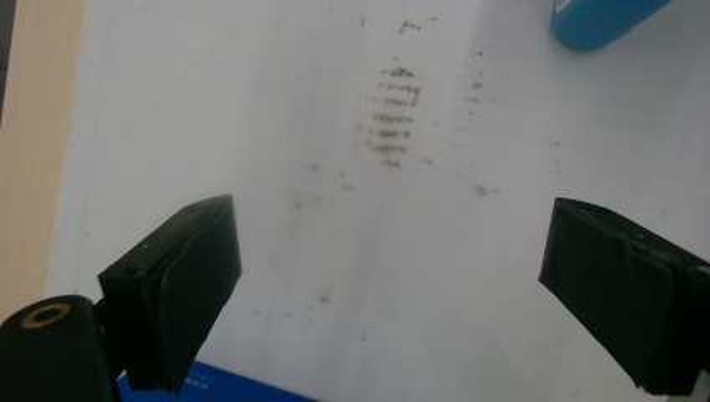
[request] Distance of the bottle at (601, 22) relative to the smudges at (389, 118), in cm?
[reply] approx. 13.8 cm
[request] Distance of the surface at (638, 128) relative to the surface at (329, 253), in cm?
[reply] approx. 23.3 cm
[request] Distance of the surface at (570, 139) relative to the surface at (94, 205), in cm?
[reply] approx. 37.7 cm
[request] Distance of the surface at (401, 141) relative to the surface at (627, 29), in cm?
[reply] approx. 14.7 cm
